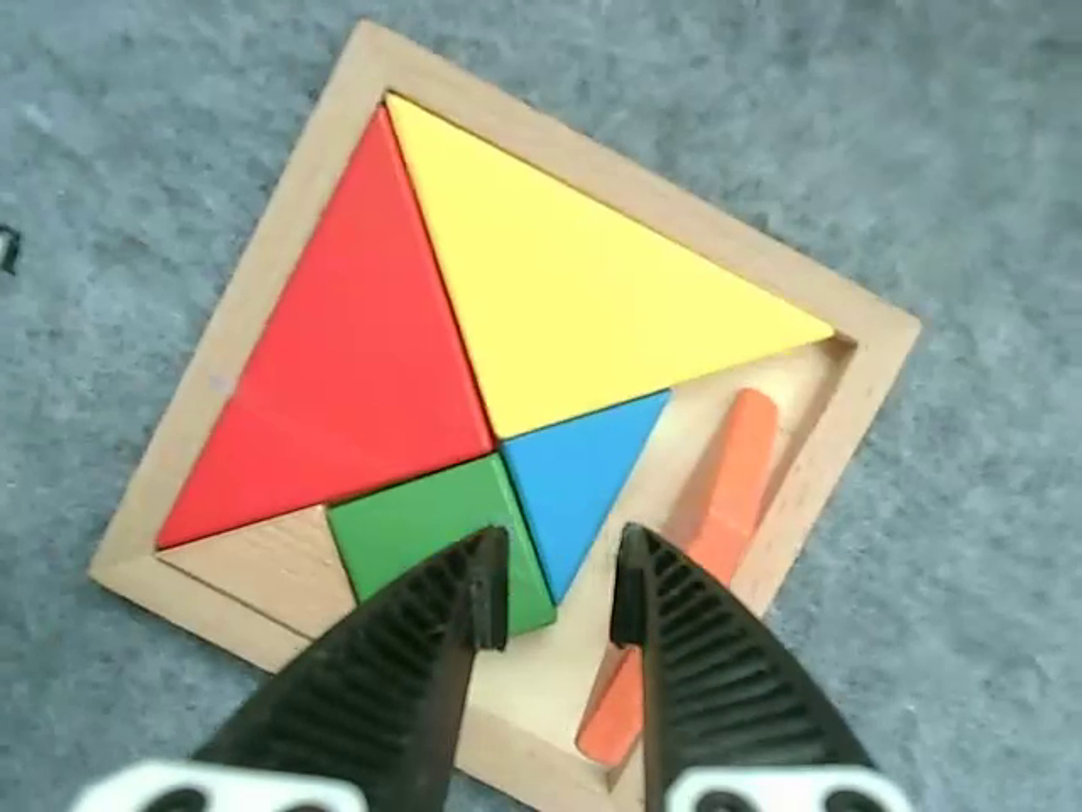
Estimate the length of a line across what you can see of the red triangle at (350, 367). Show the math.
True size ≈ 4.9 cm
Edges: (266, 325), (492, 440)
Size in pixels = √((492 − 266)² + (440 − 325)²) = 254 px
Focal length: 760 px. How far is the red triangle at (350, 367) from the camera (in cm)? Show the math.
Depth = focal length × true size / size in pixels = 760 × 4.9 / 254 = 14.7 cm
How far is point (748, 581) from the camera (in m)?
0.150
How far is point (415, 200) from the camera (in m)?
0.145
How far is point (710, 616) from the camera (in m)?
0.103
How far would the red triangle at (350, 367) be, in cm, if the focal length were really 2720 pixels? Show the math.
Depth = focal length × true size / size in pixels = 2720 × 4.9 / 254 = 52.5 cm
